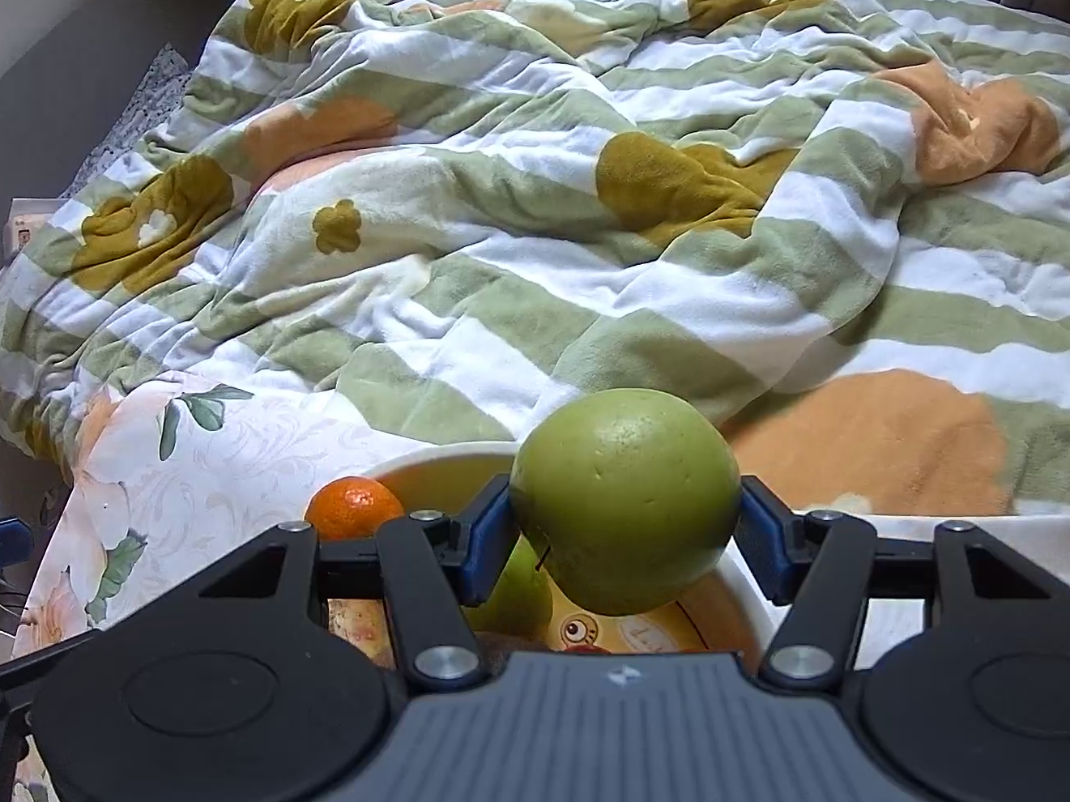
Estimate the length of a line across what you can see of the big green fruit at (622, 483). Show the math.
Actual span ≈ 4.6 cm
Edge pixels: (574, 401), (684, 588)
Span in pixels = √((684 - 574)² + (588 - 401)²) = 217 px
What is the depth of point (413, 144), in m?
0.68
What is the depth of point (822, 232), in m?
0.43
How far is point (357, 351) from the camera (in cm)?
51.9
